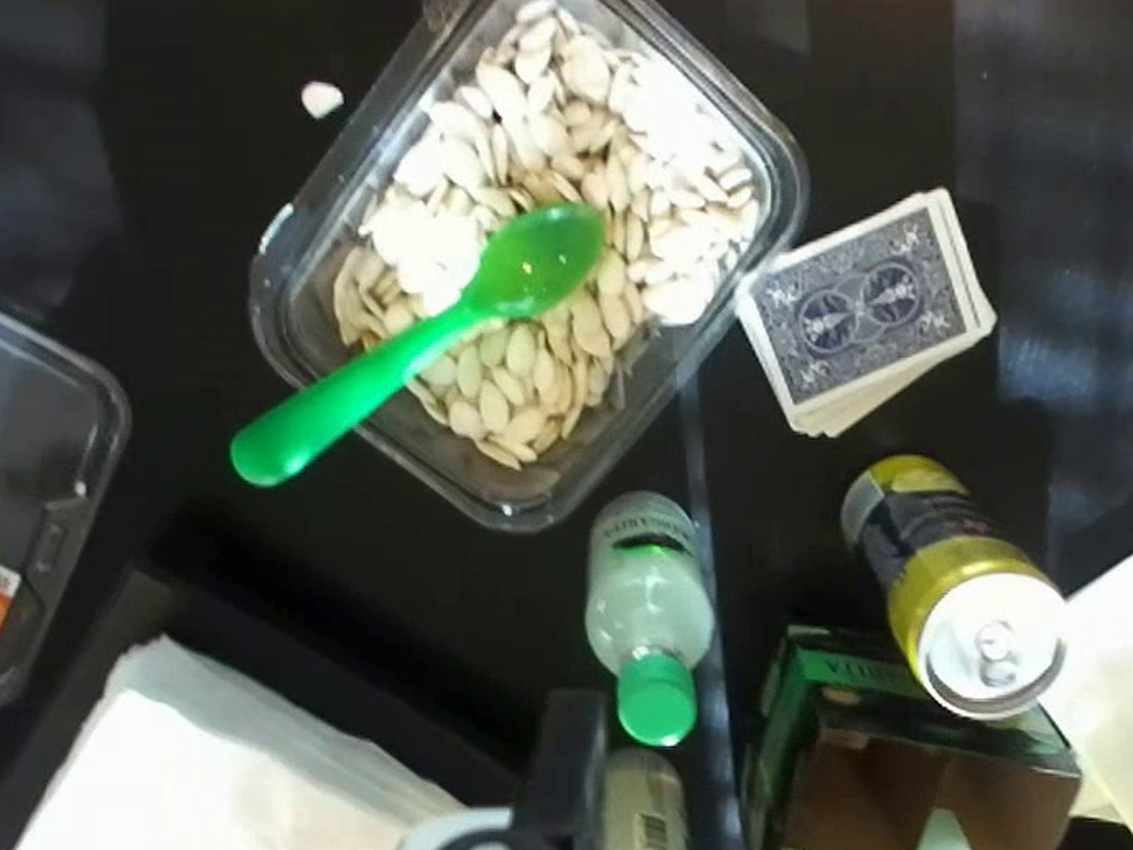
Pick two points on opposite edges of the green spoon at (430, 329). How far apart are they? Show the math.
Real size ≈ 16.0 cm
Opposite edges: (230, 460), (603, 217)
Size in the image = √((603 - 230)² + (460 - 217)²) = 445 px
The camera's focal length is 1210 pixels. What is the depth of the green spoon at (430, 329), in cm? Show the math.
Distance from the camera = focal length · real size / size in the image = 1210 · 16.0 / 445 = 43.5 cm
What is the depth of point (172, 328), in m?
0.50
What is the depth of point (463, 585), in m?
0.55
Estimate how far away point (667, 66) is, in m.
0.43
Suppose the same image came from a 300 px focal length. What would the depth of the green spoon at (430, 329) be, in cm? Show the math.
Distance from the camera = focal length · real size / size in the image = 300 · 16.0 / 445 = 10.8 cm
